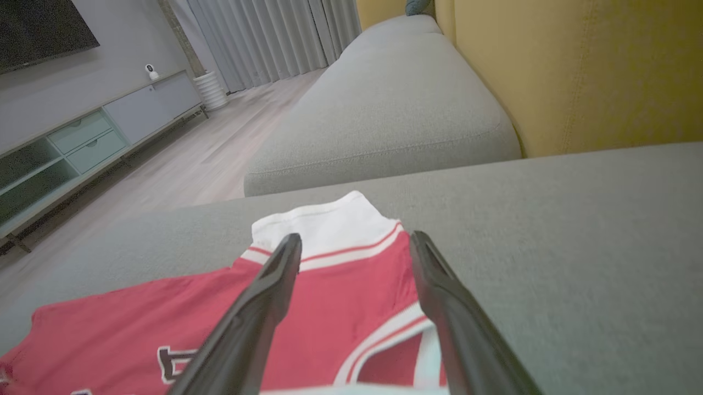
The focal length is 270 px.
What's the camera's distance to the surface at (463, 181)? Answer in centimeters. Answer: around 28.5 cm
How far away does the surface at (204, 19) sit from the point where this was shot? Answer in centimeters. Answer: around 315.4 cm
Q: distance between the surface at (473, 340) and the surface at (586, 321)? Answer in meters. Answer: around 0.132 m
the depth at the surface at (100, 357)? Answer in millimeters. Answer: around 220 mm
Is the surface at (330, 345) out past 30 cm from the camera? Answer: no
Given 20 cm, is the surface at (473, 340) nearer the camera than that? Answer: yes
